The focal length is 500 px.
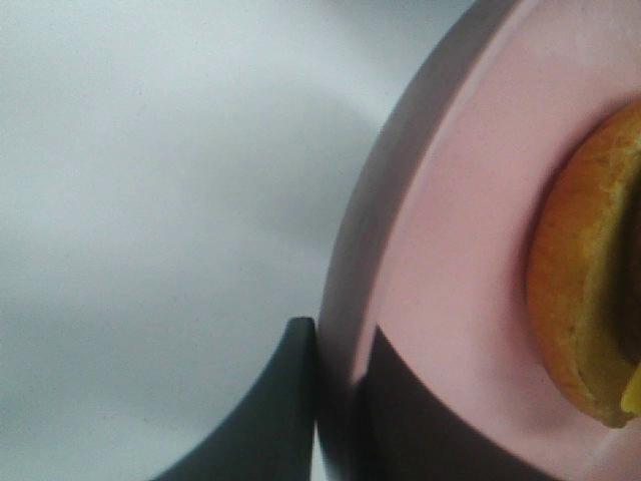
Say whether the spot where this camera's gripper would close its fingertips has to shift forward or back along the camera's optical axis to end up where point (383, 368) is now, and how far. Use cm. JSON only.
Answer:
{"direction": "back", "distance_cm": 2.9}

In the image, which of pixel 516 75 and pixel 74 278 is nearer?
pixel 516 75

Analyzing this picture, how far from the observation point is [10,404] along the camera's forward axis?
0.228 meters

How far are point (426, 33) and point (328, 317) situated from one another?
26.9 cm

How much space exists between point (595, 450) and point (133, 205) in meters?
0.212

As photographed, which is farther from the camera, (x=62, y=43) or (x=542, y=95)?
(x=62, y=43)

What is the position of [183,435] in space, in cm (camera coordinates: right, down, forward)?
(-8.0, 12.4, 29.3)

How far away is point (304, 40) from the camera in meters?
0.266

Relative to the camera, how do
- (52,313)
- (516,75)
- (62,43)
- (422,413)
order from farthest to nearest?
(52,313) → (62,43) → (516,75) → (422,413)

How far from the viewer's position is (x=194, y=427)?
0.973ft

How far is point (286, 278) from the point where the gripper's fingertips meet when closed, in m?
0.185

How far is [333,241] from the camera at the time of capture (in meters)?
0.318

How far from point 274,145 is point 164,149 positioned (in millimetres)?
61

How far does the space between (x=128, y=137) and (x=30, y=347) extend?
103 mm

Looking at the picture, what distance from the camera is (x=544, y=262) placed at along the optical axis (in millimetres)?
146

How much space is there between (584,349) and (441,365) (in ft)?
0.126

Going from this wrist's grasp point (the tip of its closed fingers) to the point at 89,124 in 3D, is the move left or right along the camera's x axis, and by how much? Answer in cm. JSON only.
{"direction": "left", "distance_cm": 9.8}

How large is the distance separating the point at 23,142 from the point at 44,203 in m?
0.027

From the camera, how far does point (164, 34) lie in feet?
0.727

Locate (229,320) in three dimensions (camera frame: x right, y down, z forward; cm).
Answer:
(-5.2, 5.6, 28.8)

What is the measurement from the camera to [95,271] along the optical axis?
233 millimetres

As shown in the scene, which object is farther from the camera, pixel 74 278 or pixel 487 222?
pixel 74 278

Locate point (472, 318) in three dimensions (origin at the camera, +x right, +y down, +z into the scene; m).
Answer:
(0.043, 0.027, 0.144)

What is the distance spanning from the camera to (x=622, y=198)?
0.135 m

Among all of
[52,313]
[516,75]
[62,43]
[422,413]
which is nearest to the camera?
[422,413]

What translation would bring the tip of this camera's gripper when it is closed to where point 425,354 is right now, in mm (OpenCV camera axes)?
(28, 4, 15)

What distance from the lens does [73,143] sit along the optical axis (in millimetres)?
212
